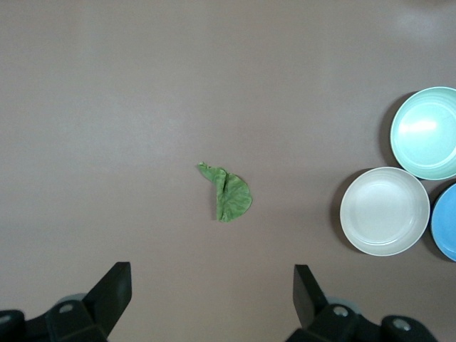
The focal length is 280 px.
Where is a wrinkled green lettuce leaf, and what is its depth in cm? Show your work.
Location: (233, 194)
Edge pixels: (219, 167), (237, 216)
Size in pixels = √((237 - 219)² + (216 - 167)²) = 52 px
Actual size ≈ 11.7 cm
Depth = focal length · actual size / size in pixels = 280 · 11.7 / 52 = 63.0 cm
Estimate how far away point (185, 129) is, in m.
0.608
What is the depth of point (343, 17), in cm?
59.0
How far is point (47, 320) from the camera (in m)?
0.099
